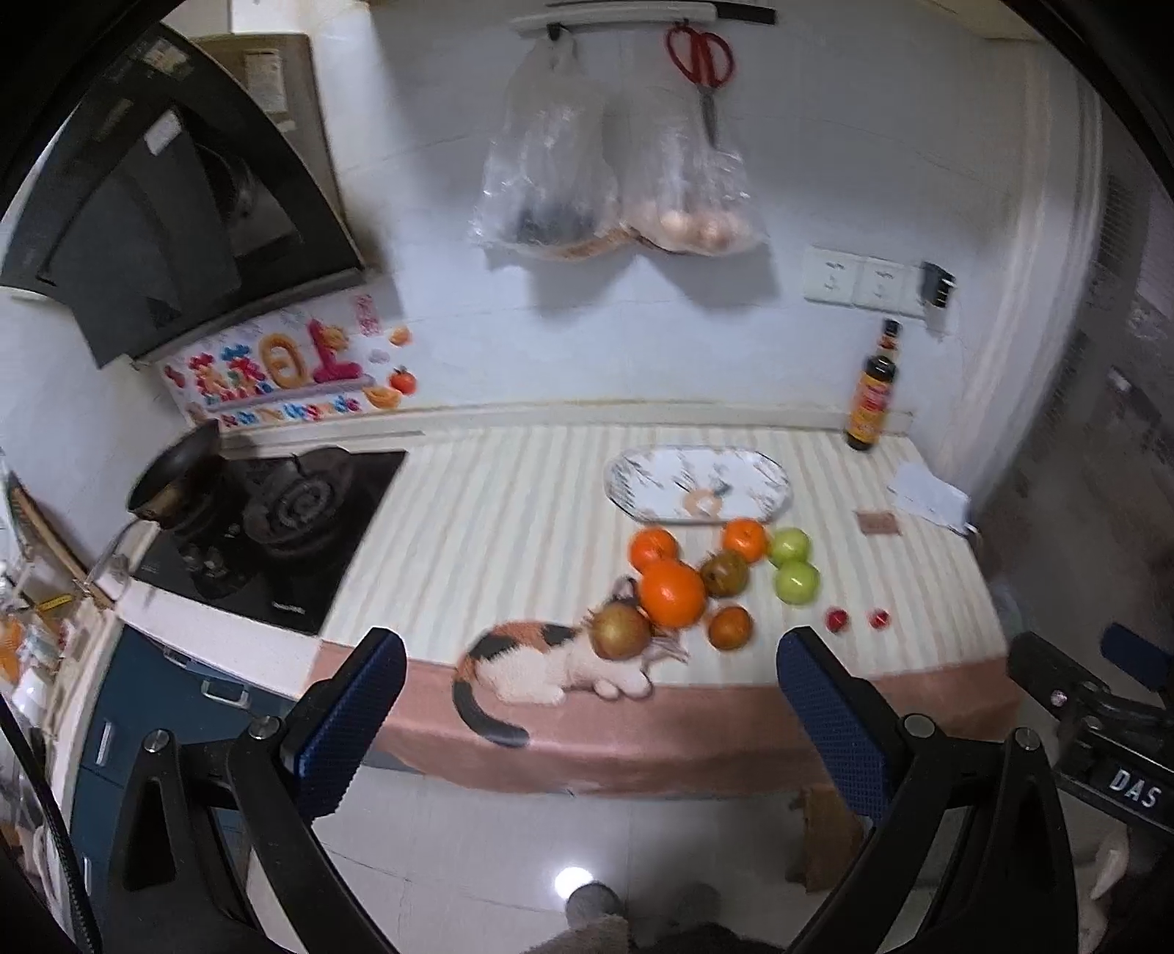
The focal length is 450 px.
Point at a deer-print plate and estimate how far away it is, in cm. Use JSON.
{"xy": [658, 485], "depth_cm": 70.7}
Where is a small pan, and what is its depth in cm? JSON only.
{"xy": [202, 448], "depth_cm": 72.2}
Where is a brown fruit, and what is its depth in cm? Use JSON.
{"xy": [731, 627], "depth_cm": 48.0}
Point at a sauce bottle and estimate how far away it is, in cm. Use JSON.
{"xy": [870, 405], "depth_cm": 66.5}
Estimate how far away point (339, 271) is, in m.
0.56
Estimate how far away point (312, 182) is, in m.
0.41
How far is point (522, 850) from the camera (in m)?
0.94
